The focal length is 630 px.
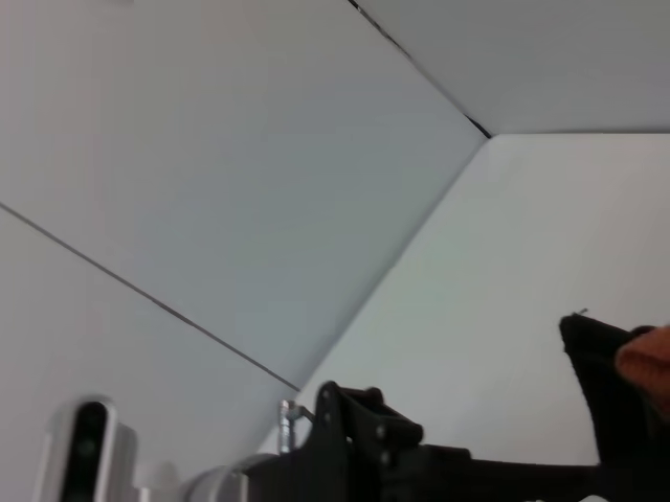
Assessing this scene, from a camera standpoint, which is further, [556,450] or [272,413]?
[272,413]

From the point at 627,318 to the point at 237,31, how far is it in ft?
1.561

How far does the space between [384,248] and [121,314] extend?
0.315m

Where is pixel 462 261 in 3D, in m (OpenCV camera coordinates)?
(0.130, 0.010, 0.688)

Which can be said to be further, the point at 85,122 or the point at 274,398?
the point at 274,398

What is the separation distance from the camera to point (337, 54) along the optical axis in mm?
719

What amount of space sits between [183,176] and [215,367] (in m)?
0.224

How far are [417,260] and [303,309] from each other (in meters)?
0.150

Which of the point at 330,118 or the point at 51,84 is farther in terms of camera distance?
the point at 330,118

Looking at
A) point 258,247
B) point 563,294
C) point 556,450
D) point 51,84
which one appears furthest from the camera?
point 258,247

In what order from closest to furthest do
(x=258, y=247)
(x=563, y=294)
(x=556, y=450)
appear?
(x=556, y=450) → (x=563, y=294) → (x=258, y=247)

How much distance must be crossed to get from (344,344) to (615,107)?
0.401 metres

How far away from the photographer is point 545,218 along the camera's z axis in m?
0.619

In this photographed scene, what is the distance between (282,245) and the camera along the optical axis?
0.739 m

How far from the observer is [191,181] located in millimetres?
689

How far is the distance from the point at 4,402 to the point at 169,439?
0.177m

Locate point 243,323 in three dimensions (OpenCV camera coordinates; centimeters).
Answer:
(-11.5, 8.3, 74.0)

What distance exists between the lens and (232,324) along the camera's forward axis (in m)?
0.735

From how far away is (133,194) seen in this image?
2.199 feet

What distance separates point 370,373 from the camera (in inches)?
27.43

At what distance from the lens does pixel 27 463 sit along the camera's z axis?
2.244 ft

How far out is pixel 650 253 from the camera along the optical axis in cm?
49.0

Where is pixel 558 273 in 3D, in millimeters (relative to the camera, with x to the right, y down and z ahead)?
(189, 18, 556)
